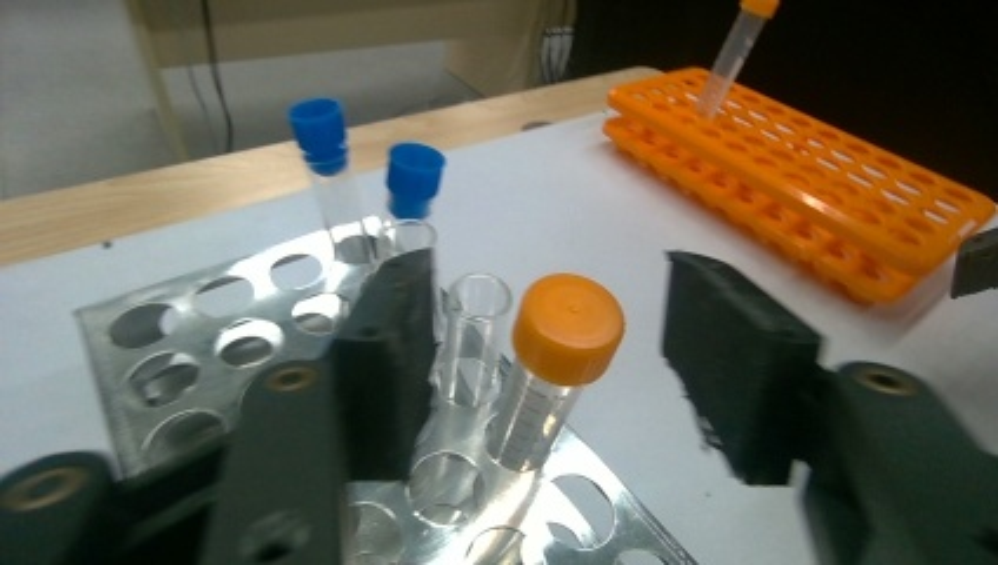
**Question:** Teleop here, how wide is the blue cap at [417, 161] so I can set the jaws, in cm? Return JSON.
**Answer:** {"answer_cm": 1.5}

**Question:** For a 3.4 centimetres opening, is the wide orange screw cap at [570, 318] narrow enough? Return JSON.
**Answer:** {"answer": true}

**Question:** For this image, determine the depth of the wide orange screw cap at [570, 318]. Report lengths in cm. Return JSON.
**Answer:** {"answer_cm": 9.7}

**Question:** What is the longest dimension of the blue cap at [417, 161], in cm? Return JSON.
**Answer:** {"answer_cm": 2.1}

